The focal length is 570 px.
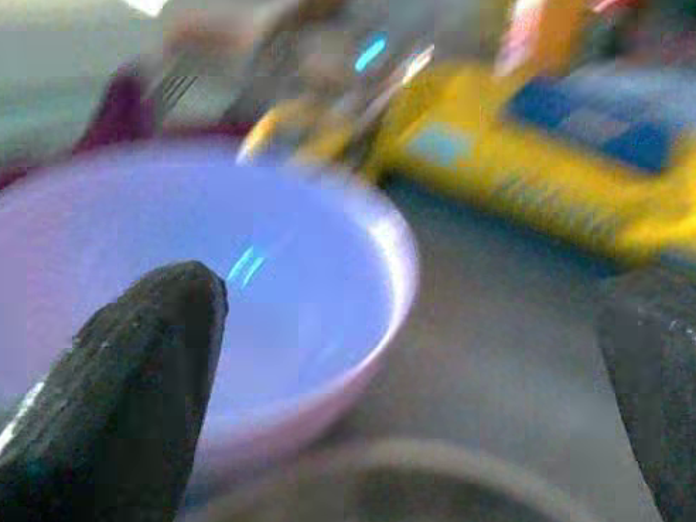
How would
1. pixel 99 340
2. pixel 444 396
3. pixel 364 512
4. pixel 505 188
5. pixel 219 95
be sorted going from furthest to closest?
pixel 219 95
pixel 505 188
pixel 444 396
pixel 364 512
pixel 99 340

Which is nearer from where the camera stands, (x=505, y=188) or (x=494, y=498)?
(x=494, y=498)

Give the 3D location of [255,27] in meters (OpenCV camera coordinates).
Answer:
(-0.072, -0.184, 0.460)

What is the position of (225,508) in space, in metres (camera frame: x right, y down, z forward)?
(-0.032, 0.065, 0.151)

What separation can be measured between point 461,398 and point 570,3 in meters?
0.305

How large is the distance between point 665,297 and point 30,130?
0.335m

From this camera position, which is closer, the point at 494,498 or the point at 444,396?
the point at 494,498

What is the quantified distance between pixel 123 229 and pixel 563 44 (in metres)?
0.334

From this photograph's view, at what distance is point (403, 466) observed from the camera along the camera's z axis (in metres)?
0.161

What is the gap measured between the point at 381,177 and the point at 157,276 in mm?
236

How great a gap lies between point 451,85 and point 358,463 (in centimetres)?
23.3

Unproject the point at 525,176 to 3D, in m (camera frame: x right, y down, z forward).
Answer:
(0.088, -0.042, 0.278)

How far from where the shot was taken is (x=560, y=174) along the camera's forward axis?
27.3 cm

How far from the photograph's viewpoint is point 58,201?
19.4cm

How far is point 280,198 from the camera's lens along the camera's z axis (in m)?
0.221

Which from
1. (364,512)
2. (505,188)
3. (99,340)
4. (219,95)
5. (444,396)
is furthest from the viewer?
(219,95)

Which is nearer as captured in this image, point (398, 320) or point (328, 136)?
point (398, 320)

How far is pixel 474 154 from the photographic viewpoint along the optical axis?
29.1cm

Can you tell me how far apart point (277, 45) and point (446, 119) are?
0.673 feet

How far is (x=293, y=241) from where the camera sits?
0.734 ft

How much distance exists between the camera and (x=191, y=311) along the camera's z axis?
0.277ft

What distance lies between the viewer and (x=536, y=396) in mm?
223

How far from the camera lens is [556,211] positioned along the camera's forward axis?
27.1 cm
